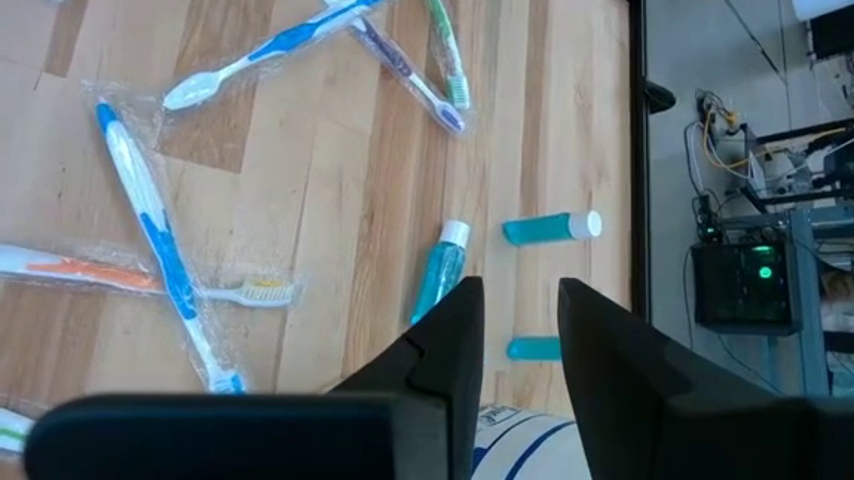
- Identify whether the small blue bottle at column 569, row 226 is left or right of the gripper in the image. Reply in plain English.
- Right, I think.
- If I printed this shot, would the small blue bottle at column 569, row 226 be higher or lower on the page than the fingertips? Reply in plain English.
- In the shot, the small blue bottle at column 569, row 226 appears higher than the fingertips.
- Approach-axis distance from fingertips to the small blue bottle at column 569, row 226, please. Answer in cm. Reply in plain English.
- About 28.9 cm, forward only.
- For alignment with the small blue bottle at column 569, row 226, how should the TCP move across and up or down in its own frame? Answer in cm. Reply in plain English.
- You'd move 7.0 cm to the right and 9.9 cm down.
